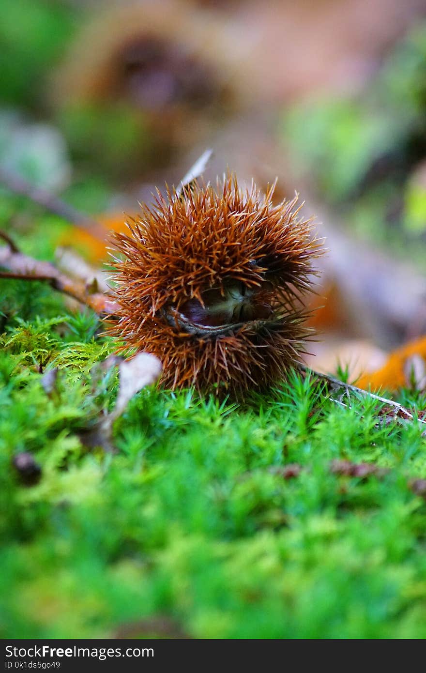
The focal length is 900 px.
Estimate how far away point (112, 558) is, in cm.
19.7
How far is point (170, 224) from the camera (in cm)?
25.4
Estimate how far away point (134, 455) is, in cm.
22.2
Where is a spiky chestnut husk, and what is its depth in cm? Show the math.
Pixel: (216, 286)
Opposite edges: (218, 181), (218, 390)
Apparent size = 390 - 181 = 209 px
True size: about 5.9 cm
Depth = focal length * true size / apparent size = 900 * 5.9 / 209 = 25.4 cm
